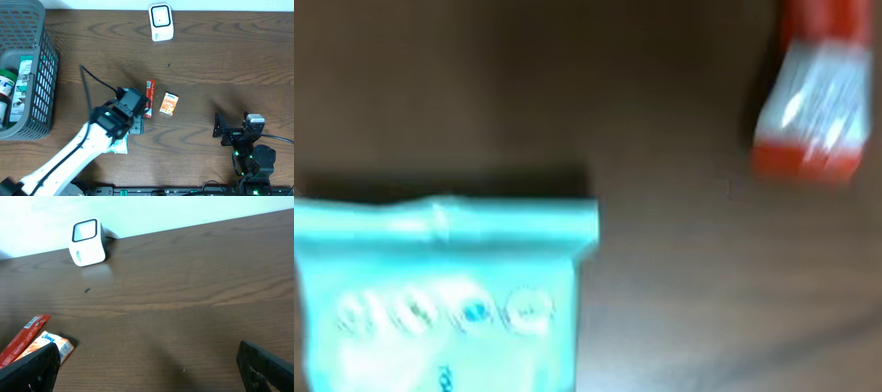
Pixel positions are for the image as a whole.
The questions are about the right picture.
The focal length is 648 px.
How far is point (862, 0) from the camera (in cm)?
17.9
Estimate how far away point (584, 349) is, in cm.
19.7
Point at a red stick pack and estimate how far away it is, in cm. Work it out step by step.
Position in the image: (823, 30)
Endpoints: (777, 29), (870, 40)
Apparent size = sqrt((870 - 777)^2 + (40 - 29)^2) = 94 px
Real size: about 2.6 cm
Depth = focal length * real size / apparent size = 648 * 2.6 / 94 = 17.9 cm
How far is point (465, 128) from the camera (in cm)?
18.7
